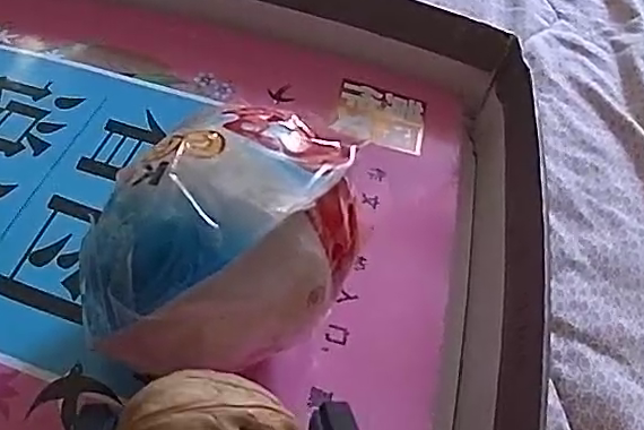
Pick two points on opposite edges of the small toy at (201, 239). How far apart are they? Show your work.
Real span ≈ 5.5 cm
Endpoints: (83, 245), (357, 233)
Span in pixels = √((357 - 83)² + (245 - 233)²) = 274 px
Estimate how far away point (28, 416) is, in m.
0.14
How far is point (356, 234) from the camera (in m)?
0.14
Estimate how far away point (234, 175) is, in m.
0.13
